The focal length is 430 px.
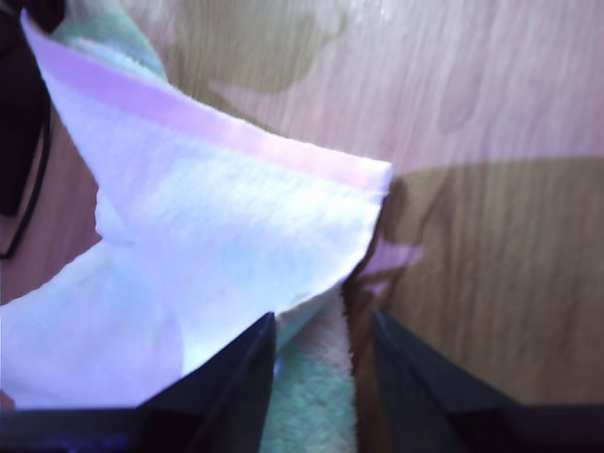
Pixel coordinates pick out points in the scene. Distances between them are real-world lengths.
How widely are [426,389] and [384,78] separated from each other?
0.380 ft

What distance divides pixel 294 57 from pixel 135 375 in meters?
0.166

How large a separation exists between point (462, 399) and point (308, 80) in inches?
5.64

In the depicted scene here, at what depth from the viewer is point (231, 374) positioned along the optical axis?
9.3 centimetres

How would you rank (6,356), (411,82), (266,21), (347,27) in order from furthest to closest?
(6,356) → (266,21) → (347,27) → (411,82)

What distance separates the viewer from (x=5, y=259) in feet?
1.139

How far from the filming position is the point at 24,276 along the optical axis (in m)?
0.320

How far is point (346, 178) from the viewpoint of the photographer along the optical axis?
0.516 feet

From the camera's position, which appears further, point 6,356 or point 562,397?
point 6,356

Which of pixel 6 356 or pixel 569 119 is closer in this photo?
pixel 569 119

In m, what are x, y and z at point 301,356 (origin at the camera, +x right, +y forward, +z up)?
(-0.003, 0.155, -0.045)

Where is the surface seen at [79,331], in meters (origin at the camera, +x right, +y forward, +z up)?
(-0.121, 0.227, -0.053)

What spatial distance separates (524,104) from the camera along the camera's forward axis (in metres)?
0.129

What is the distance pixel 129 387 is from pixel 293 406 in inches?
3.85

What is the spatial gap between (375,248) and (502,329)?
4.8cm

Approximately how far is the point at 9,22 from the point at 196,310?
0.422m

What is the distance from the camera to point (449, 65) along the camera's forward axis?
145mm

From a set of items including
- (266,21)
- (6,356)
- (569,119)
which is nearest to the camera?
(569,119)

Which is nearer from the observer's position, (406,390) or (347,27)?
(406,390)

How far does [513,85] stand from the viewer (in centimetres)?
13.1

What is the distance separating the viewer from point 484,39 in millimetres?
140

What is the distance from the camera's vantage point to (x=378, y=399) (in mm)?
141

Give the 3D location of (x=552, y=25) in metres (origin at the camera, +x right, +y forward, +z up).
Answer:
(0.073, 0.128, 0.062)
